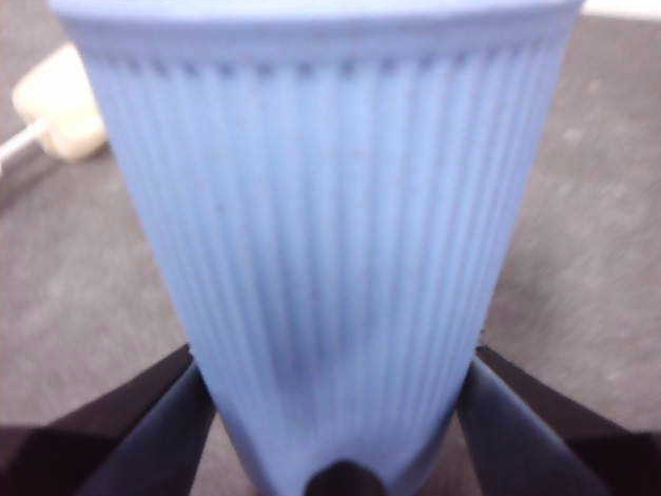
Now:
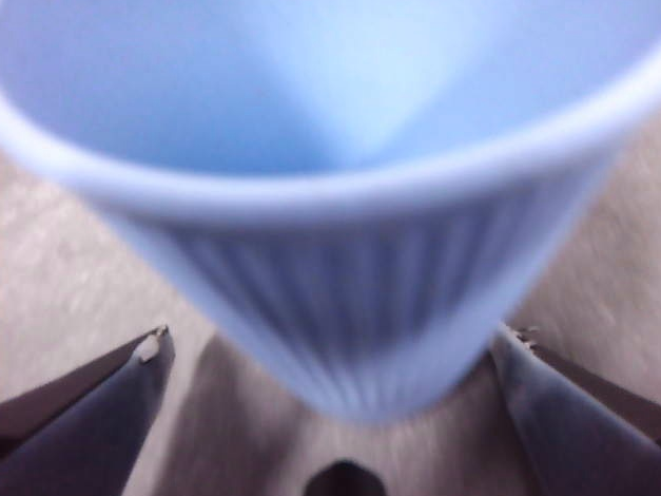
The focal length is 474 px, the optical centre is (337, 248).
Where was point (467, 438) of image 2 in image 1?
on the gripper
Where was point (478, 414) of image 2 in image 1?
on the gripper
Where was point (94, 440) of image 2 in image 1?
on the gripper
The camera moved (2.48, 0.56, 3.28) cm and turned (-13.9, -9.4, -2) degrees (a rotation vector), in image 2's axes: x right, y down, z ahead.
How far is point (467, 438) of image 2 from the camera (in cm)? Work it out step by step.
Same point in image 1: it moves with the camera, so can't triangulate
Depth ≈ 11.3 cm
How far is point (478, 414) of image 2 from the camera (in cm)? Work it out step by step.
Same point in image 1: it moves with the camera, so can't triangulate
Depth ≈ 11.2 cm
